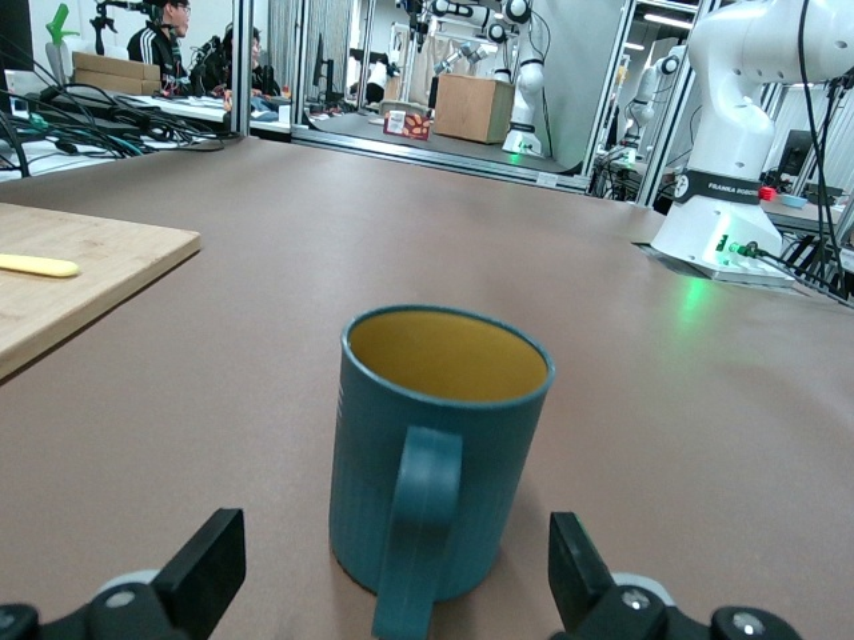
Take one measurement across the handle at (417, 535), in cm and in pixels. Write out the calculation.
Physical size ≈ 1.7 cm
Edges: (388, 530), (446, 541)
Size in the image = √((446 − 388)² + (541 − 530)²) = 59 px
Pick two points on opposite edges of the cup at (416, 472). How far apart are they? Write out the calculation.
Physical size ≈ 7.0 cm
Edges: (334, 467), (517, 480)
Size in the image = √((517 − 334)² + (480 − 467)²) = 183 px
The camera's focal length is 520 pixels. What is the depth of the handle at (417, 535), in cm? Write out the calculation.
Depth = focal length × physical size ÷ size in the image = 520 × 1.7 ÷ 59 = 15.0 cm
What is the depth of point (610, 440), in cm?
33.0
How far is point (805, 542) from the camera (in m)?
0.271
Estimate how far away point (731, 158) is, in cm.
78.1
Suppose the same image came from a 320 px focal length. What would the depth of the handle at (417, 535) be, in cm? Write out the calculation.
Depth = focal length × physical size ÷ size in the image = 320 × 1.7 ÷ 59 = 9.2 cm
